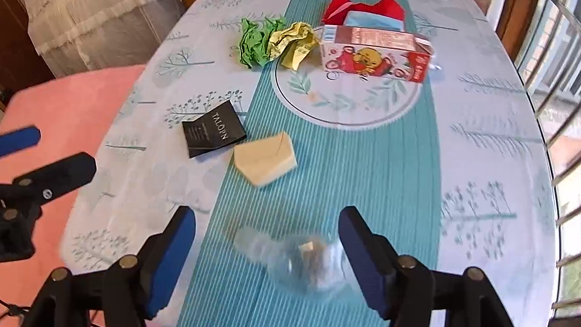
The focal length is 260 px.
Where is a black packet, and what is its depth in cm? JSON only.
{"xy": [214, 133], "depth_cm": 30.0}
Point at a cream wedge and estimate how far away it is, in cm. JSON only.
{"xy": [266, 163], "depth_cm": 24.8}
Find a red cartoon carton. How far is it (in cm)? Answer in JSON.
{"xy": [375, 55], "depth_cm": 26.9}
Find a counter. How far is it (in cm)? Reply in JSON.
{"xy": [476, 122], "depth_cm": 23.4}
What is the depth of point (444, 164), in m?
0.223
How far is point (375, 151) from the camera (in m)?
0.251
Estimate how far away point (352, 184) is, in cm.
24.0
